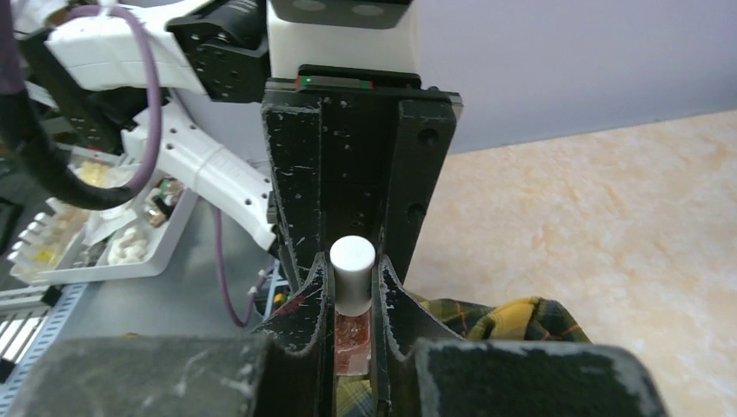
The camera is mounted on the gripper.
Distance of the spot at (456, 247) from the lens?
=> 53.7 centimeters
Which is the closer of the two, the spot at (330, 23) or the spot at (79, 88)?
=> the spot at (330, 23)
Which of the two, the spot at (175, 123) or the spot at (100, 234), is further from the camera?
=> the spot at (100, 234)
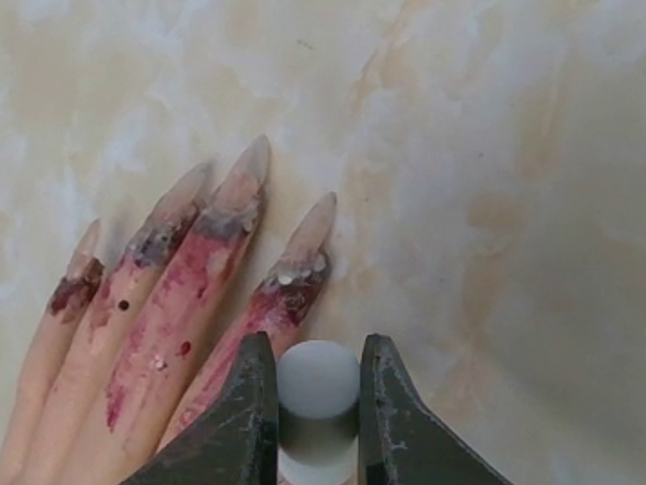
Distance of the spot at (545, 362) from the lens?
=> 15.0 centimeters
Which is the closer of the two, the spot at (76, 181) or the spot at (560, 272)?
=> the spot at (560, 272)
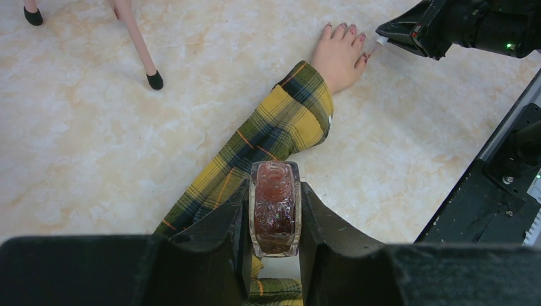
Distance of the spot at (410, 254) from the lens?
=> 3.2 centimeters
